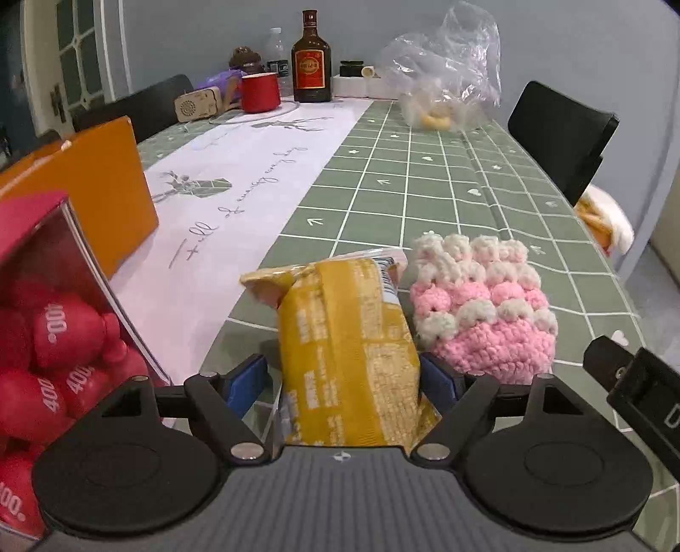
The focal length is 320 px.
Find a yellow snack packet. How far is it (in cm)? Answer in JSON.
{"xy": [348, 349], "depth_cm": 11.9}
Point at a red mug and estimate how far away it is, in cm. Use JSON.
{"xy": [260, 94], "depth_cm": 58.4}
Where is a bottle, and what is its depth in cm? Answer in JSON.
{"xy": [310, 54], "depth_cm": 59.4}
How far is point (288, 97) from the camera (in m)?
0.72
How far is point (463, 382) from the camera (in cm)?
10.1
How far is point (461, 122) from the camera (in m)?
0.46
